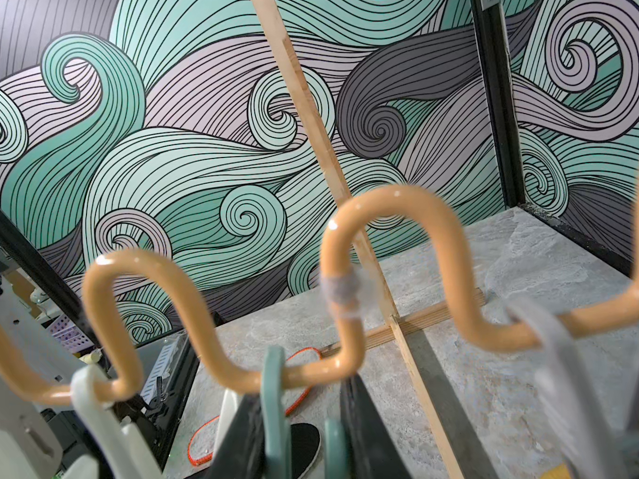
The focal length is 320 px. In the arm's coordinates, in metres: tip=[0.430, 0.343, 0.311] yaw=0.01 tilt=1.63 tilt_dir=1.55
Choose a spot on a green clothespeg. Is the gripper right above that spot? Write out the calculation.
Green clothespeg: at (276, 394)
Where the gripper would land: (303, 413)
Gap right in the image ≈ 0.002 m
Gap up in the image ≈ -0.011 m (measured in the arm's xy plane; from this camera angle, the point appears above the landing spot)
Image right, in the arm's axes = (cos(yaw), sin(yaw)) = (cos(0.01), sin(0.01)) = (1.000, 0.010)
Image up, in the arm's axes = (-sin(yaw), cos(yaw)) = (-0.010, 1.000)
Move = gap right × image right + gap up × image up = 0.002 × (1.000, 0.010) + (-0.011) × (-0.010, 1.000) = (0.002, -0.011) m
Target = tip + move = (0.430, 0.343) + (0.002, -0.011) = (0.432, 0.332) m
Length of the move = √(0.002² + (-0.011)²) = 0.011 m
Lined up (within 0.02 m)? 0.011 < 0.02, so yes
